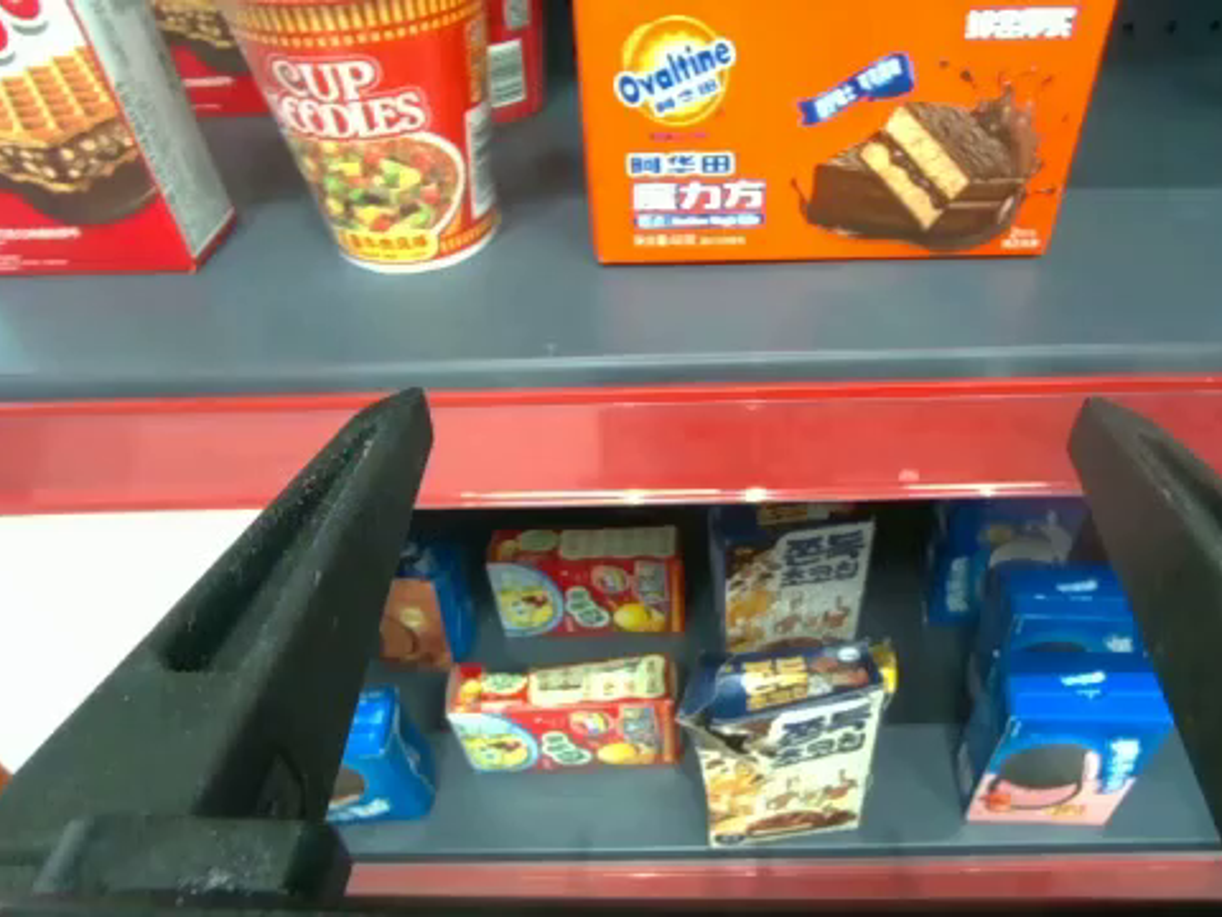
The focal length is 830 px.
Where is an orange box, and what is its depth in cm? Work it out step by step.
Location: (851, 126)
Edge pixels: (584, 132), (1080, 132)
Apparent size = 1080 - 584 = 496 px
Actual size ≈ 17.2 cm
Depth = focal length * actual size / apparent size = 830 * 17.2 / 496 = 28.8 cm
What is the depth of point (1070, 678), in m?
0.512
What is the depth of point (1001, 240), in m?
0.312
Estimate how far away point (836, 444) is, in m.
0.272
